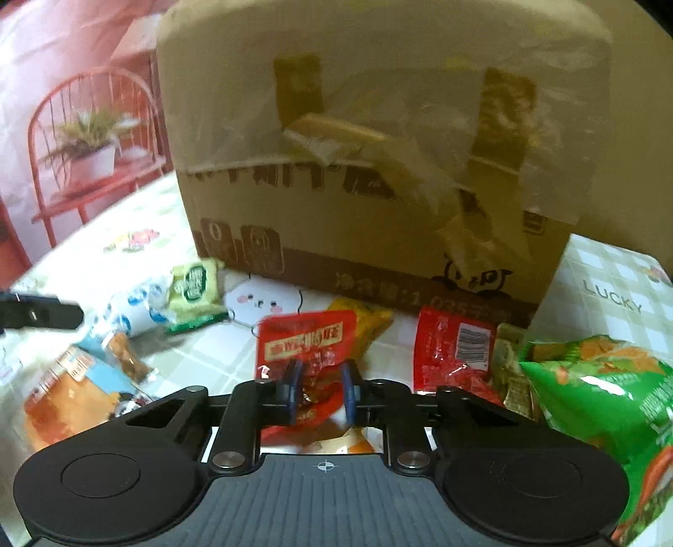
Input: Give me the depth of point (560, 183). (in centimeters)
Output: around 13.2 centimeters
Input: Camera-to-point (241, 56) range? (in centimeters)
Output: around 14.6 centimeters
Input: Please tell me the depth of point (540, 299) as seen from the camera. (in centimeters)
Output: around 18.5 centimeters
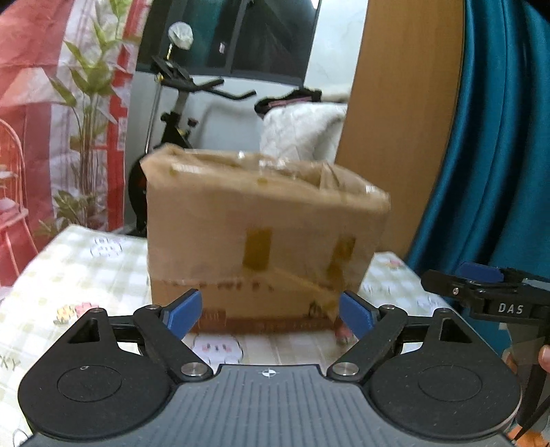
Input: Give me the depth of point (244, 25). (in centimeters)
Output: around 113.7 centimeters
Input: Camera-to-point (63, 143) range? (in centimeters)
Output: around 61.0 centimeters
Input: Please tell me the depth of point (169, 121) as seen from the camera. (in centimeters)
Output: around 107.5 centimeters
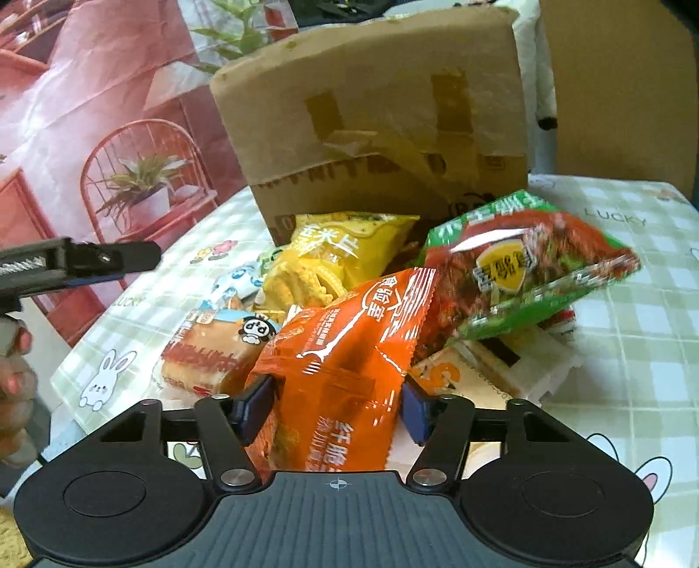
Input: Give me the depth of point (82, 415). (in centimeters)
Output: around 29.6 centimeters
Input: Camera-to-point (243, 234) range? (in centimeters)
Output: around 51.6 centimeters
Input: Please tell me the depth of point (400, 263) as seen from the camera. (in centimeters)
Output: around 30.0 centimeters
